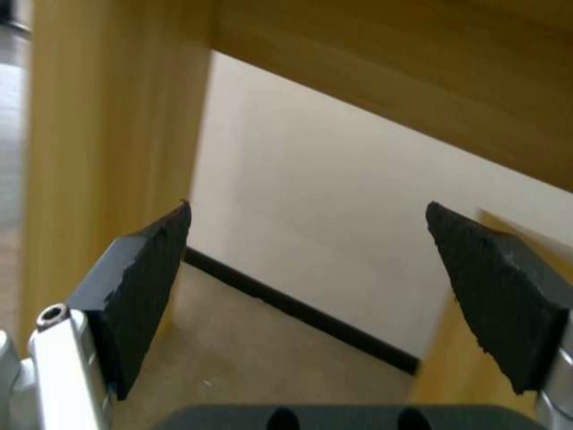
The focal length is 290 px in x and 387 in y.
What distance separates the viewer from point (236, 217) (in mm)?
1065

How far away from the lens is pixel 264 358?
851mm

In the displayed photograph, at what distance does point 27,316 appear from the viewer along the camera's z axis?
0.384 m

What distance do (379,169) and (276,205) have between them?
1.160 ft

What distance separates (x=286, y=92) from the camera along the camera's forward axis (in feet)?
3.105

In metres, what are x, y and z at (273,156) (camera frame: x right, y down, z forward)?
(-0.050, -0.142, 0.994)

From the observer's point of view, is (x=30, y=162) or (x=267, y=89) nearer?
(x=30, y=162)

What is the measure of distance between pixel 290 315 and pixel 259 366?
261mm

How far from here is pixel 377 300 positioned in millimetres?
979

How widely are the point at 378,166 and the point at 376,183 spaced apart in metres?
0.040

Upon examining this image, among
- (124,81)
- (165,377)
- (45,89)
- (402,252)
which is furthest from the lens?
(402,252)

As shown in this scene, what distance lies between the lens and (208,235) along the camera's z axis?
110.6 centimetres

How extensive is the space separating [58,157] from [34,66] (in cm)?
7.9

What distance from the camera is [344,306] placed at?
1.012 metres

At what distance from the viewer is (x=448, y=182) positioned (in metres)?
0.870

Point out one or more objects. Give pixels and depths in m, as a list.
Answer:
- white wall (334, 226): 0.979 m

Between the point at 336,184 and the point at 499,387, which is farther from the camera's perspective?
the point at 336,184

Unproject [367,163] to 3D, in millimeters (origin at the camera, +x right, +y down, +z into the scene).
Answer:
(253, -116, 919)
